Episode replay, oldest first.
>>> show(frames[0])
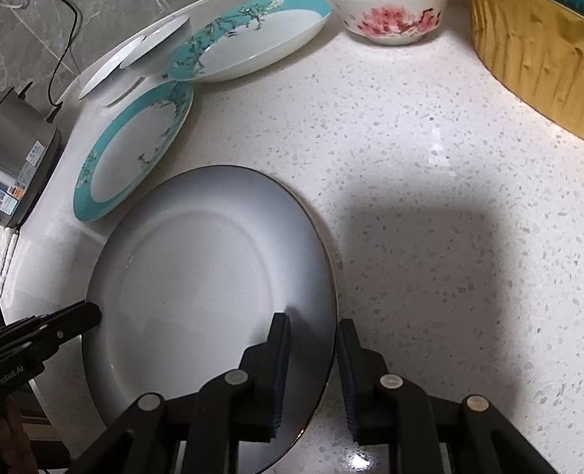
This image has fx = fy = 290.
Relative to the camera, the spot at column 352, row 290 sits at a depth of 12 centimeters.
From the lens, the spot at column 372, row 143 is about 15 centimeters away.
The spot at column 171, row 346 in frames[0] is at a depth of 15 centimeters.
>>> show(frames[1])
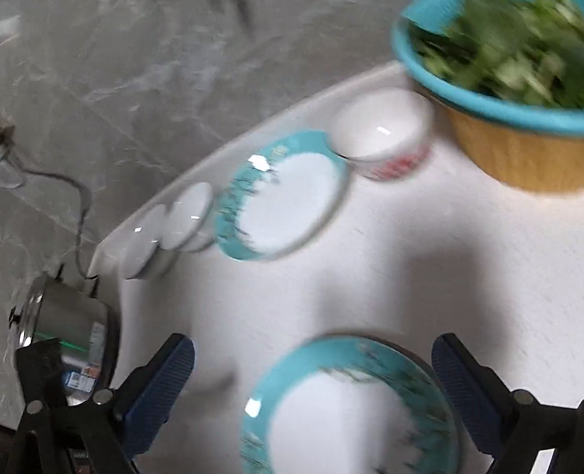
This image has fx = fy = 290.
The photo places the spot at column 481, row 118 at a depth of 14 centimeters.
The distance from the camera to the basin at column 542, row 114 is 11 centimeters.
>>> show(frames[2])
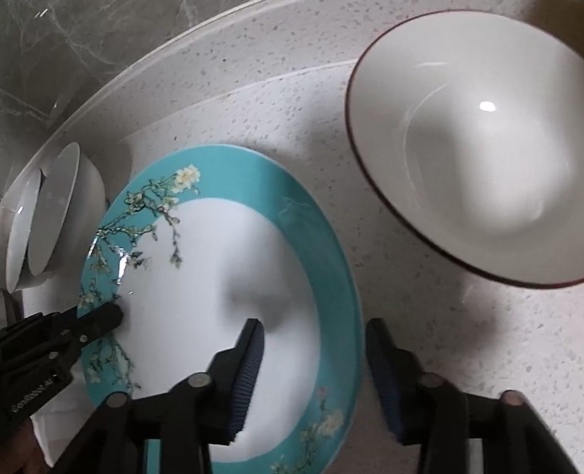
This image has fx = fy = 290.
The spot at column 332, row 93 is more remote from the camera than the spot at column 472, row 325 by 5 centimeters.
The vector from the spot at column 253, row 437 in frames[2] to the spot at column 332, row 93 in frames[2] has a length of 18 centimeters.
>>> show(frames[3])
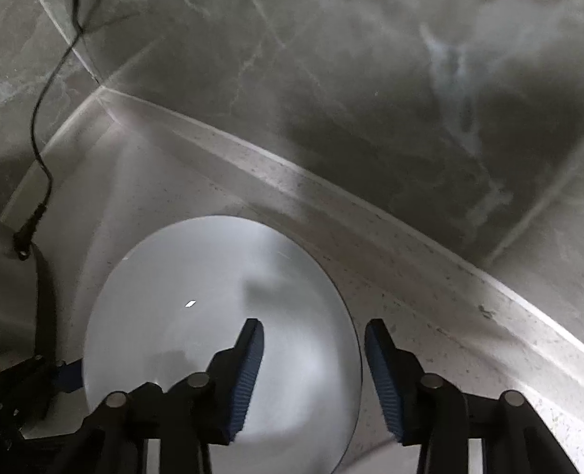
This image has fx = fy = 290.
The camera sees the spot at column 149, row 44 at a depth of 11 centimeters.
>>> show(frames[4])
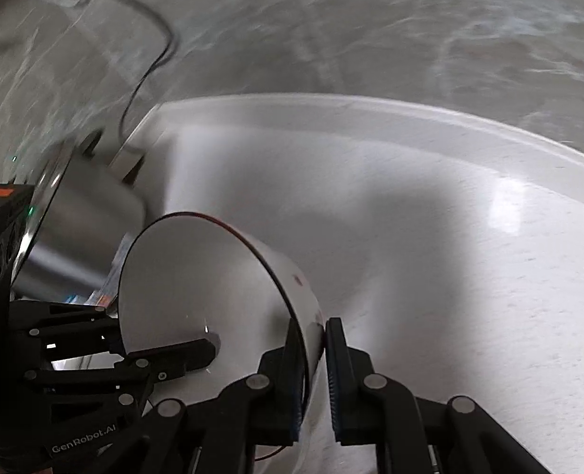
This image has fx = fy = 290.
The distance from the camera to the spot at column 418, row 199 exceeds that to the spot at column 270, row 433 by 20 centimeters.
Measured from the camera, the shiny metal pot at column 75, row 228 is 26 centimeters away.
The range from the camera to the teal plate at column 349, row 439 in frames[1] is 18 centimeters.
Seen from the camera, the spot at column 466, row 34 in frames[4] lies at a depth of 15 centimeters.
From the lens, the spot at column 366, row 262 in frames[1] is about 25 centimeters away.
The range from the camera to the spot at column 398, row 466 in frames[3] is 11 centimeters.
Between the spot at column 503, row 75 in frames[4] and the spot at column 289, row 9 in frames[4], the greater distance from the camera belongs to the spot at column 289, row 9 in frames[4].
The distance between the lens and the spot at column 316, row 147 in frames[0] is 16 centimeters.
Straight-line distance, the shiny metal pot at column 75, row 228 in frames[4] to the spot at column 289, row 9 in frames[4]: 31 centimeters.
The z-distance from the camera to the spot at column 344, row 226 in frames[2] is 12 centimeters.
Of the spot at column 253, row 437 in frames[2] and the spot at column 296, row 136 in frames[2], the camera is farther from the spot at column 296, row 136 in frames[2].
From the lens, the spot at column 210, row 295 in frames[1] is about 35 centimeters away.
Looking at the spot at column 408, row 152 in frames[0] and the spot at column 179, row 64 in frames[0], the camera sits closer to the spot at column 408, row 152 in frames[0].
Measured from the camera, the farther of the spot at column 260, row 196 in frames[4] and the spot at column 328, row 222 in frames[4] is the spot at column 260, row 196 in frames[4].
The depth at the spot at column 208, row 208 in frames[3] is 20 centimeters.
